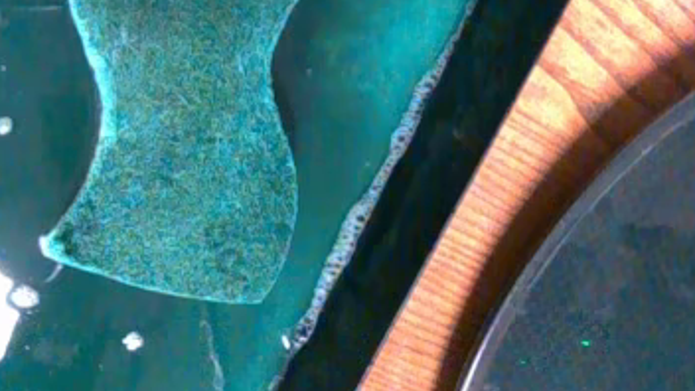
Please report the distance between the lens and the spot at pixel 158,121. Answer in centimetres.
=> Estimated at 18.4 cm.
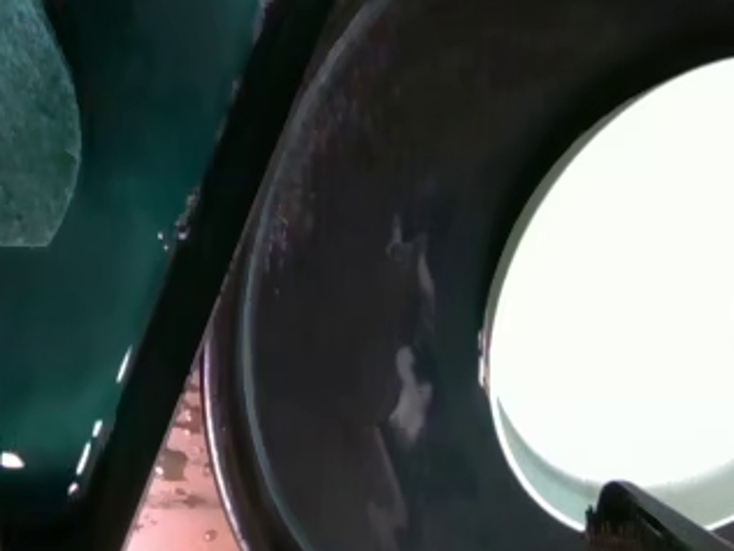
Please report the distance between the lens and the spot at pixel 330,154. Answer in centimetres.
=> Estimated at 23.0 cm.
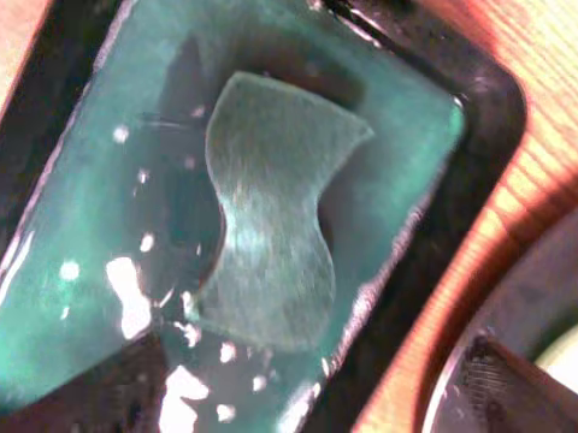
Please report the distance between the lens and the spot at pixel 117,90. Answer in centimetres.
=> Estimated at 17.7 cm.
